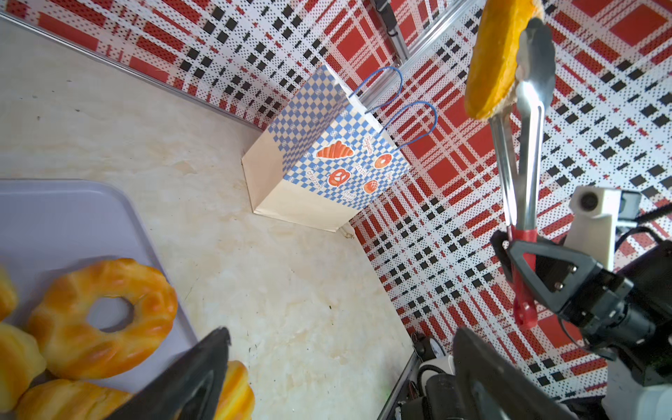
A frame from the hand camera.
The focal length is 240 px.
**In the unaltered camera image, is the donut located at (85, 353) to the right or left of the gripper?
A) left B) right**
A) left

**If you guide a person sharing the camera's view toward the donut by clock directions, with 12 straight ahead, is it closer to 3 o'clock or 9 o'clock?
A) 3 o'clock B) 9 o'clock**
B) 9 o'clock

